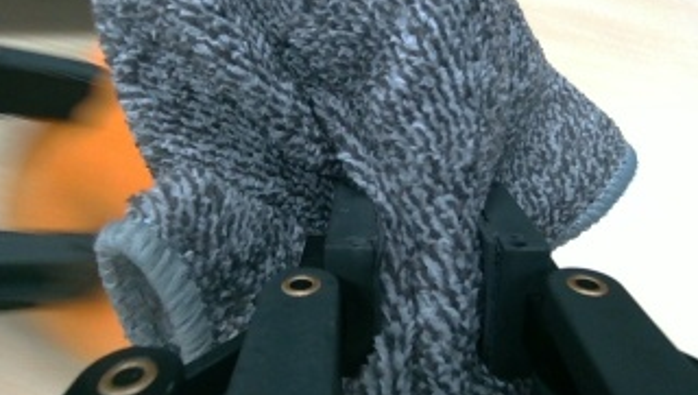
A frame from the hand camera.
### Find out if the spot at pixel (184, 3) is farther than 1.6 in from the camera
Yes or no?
Yes.

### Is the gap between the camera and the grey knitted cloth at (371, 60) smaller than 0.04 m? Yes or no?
No.

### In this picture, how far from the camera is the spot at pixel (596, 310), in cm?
The spot at pixel (596, 310) sits about 6.4 cm away.

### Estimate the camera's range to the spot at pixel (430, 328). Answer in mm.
That's 79 mm.

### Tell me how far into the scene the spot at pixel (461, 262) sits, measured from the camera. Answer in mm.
Estimated at 81 mm.

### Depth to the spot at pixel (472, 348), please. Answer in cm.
The camera is 8.1 cm from the spot at pixel (472, 348).

